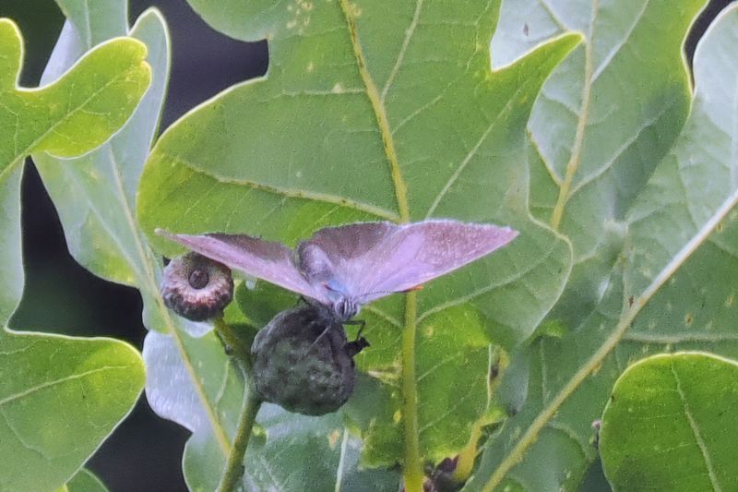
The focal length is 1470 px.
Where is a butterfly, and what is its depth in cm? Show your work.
Location: (353, 258)
Endpoints: (160, 234), (517, 234)
Apparent span = 517 − 160 = 357 px
Actual span ≈ 3.3 cm
Depth = focal length × actual span / apparent span = 1470 × 3.3 / 357 = 13.6 cm
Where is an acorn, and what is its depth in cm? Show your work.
Location: (304, 361)
Endpoints: (280, 313), (329, 412)
Apparent span = √((329 − 280)² + (412 − 313)²) = 110 px
Actual span ≈ 1.1 cm
Depth = focal length × actual span / apparent span = 1470 × 1.1 / 110 = 14.7 cm
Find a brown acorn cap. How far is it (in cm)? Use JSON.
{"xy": [196, 286], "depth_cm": 14.3}
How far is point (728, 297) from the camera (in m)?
0.180
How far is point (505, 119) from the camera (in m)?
0.158
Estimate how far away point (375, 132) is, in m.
0.159
